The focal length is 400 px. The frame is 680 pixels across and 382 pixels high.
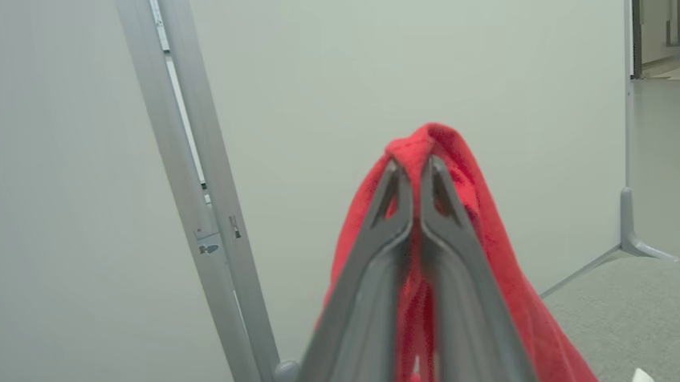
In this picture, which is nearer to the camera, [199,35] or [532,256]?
[199,35]

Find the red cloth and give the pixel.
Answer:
[531,320]

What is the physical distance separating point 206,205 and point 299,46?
255mm

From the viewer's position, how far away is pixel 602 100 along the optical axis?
84.8cm

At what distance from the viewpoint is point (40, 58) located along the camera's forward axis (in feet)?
1.514

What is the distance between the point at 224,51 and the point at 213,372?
45.5 cm

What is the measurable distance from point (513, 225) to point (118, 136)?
0.720 m

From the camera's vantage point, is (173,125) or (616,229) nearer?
(173,125)

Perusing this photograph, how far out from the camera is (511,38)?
70.4cm

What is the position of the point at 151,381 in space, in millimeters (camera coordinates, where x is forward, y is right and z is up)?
(586, -249, -253)

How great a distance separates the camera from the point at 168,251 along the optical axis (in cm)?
55.7

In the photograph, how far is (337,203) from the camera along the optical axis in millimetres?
644

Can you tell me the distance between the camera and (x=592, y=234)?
94.3 cm

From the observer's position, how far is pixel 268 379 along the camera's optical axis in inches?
26.29

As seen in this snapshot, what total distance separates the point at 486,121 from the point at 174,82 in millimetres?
532

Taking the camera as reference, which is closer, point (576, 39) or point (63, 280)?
point (63, 280)

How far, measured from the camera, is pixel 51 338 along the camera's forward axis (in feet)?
1.725

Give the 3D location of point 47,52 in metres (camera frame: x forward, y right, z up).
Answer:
(0.463, -0.323, 0.155)
